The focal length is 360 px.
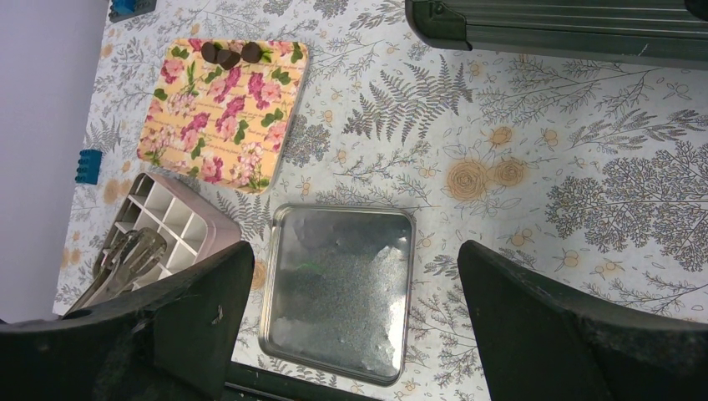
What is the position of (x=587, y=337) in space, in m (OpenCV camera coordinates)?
(0.042, 0.024, 0.065)

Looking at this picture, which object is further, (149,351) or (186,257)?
(186,257)

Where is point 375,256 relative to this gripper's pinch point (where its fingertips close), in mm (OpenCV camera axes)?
(20, 40, 255)

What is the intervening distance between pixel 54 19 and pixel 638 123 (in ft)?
3.20

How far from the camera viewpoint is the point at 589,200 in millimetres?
325

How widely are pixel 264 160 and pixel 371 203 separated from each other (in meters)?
0.17

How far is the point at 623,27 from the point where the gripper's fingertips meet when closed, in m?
0.18

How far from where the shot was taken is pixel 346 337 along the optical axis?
15.94 inches

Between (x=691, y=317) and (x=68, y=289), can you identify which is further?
(x=68, y=289)

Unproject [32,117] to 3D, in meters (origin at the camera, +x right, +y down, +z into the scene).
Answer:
(-0.610, -0.164, 0.669)

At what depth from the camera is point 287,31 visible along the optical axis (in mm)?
514

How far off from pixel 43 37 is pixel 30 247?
402 mm

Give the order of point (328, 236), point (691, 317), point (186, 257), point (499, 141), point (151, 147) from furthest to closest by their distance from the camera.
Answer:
point (151, 147)
point (186, 257)
point (328, 236)
point (499, 141)
point (691, 317)

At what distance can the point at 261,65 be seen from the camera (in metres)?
0.52

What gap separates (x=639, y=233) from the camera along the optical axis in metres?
0.31

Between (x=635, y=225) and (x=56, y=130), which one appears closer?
(x=635, y=225)

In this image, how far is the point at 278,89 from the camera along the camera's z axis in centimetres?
49.8

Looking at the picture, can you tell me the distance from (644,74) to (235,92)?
490 mm

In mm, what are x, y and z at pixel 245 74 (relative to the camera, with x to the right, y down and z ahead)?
(-166, -191, 530)

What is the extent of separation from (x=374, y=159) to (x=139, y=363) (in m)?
0.37

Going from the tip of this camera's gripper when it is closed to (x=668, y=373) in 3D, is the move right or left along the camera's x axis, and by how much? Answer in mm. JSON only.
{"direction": "right", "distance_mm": 46}

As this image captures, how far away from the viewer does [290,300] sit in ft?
1.45

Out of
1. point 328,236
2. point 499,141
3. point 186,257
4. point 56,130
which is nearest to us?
point 499,141

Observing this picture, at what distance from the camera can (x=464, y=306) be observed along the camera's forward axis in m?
0.36

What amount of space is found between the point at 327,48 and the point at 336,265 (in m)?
0.28

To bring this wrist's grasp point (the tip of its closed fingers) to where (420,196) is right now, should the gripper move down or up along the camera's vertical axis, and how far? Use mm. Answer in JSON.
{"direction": "up", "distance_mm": 27}

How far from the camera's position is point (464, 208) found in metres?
0.37
